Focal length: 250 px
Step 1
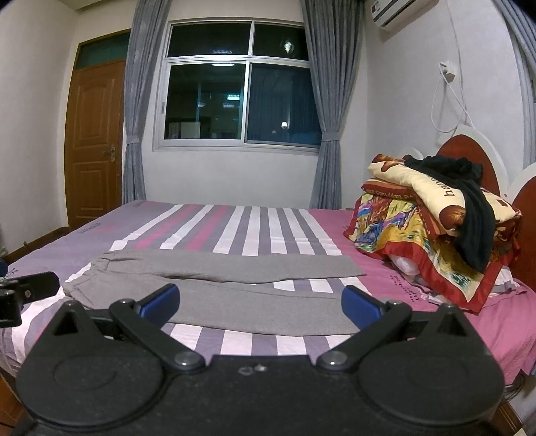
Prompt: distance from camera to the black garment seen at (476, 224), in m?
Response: about 0.51 m

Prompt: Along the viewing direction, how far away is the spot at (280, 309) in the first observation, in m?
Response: about 0.54 m

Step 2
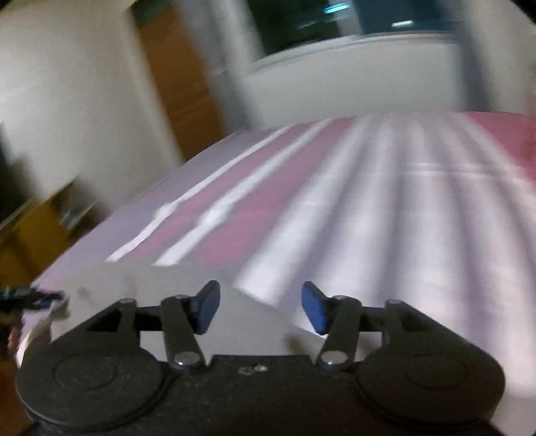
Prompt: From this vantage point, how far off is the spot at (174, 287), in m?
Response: about 0.28 m

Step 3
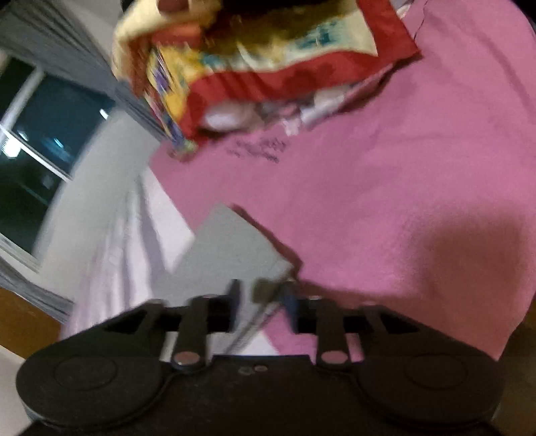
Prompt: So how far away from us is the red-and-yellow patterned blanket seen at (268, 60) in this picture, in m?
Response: about 0.28 m

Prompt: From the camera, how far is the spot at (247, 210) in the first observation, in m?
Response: about 1.47 m

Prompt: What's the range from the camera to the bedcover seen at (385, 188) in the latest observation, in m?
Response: about 0.16 m

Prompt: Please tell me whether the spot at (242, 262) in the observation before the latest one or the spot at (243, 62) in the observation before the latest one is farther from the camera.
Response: the spot at (243, 62) in the observation before the latest one

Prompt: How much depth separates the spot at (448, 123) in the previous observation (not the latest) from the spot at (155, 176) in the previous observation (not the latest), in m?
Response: about 1.70 m

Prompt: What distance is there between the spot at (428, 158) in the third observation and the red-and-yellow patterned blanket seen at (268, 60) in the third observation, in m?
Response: about 0.25 m

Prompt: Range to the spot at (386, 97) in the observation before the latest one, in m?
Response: about 1.34 m

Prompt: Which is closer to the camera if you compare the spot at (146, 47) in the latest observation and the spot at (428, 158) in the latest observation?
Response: the spot at (428, 158) in the latest observation

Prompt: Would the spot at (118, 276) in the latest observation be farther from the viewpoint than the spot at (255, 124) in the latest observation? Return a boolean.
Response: true

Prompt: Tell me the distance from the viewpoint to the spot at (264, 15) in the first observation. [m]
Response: about 1.80 m

